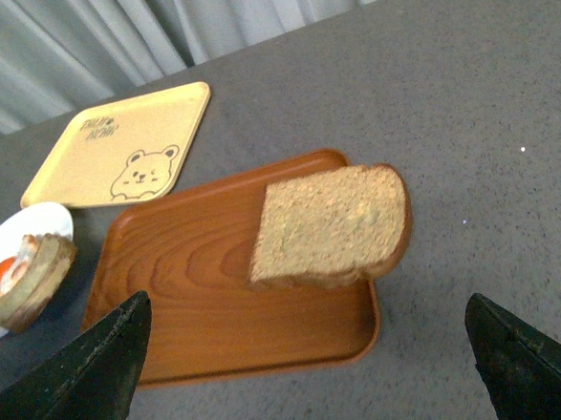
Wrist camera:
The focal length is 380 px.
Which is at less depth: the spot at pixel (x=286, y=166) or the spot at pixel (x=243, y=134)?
the spot at pixel (x=286, y=166)
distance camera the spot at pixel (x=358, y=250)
29.8cm
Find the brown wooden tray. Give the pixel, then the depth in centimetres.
(x=191, y=291), 37.9cm
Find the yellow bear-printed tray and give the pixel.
(x=119, y=142)
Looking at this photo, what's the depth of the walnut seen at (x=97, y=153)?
walnut not found
